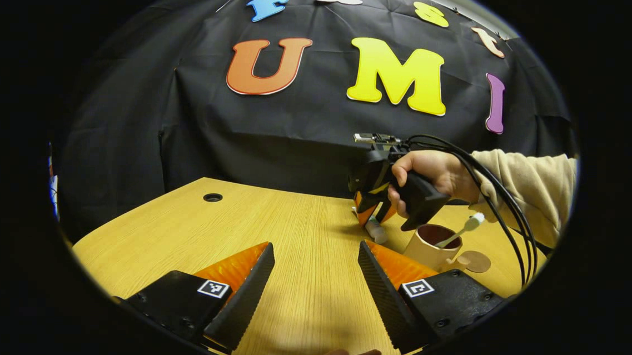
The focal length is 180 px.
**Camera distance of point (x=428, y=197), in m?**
0.169

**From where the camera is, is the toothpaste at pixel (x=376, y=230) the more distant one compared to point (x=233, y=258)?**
yes

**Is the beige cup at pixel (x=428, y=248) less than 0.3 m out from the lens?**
yes

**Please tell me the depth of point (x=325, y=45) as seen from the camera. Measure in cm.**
43.9

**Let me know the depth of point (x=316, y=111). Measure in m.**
0.491

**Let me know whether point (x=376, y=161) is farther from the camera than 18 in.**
no

